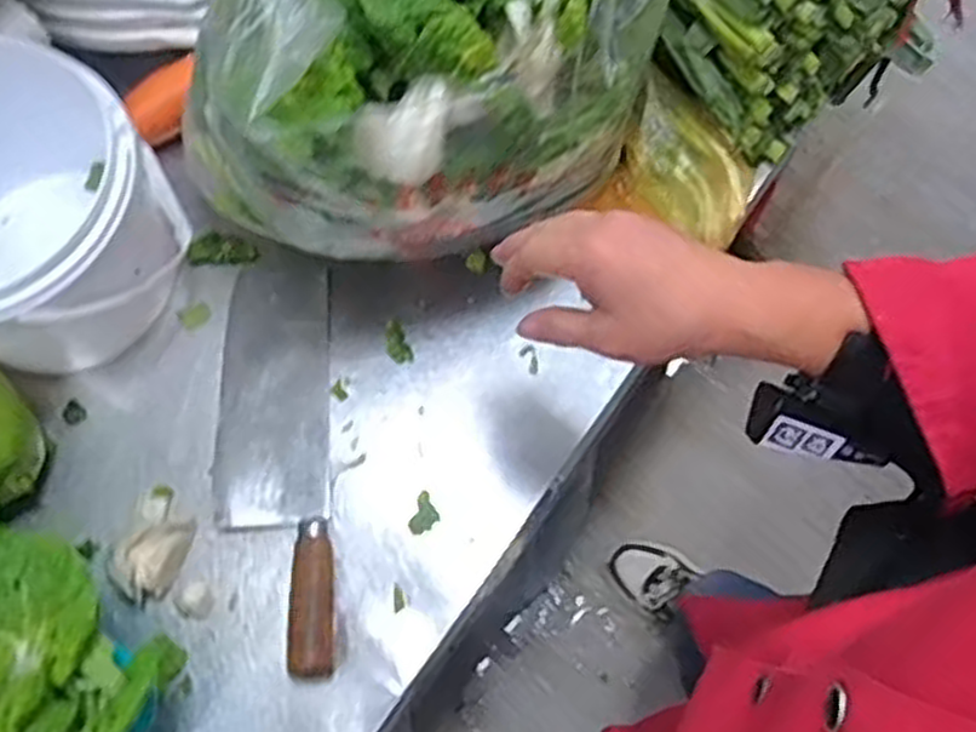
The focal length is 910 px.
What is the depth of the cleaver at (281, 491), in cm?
66.5
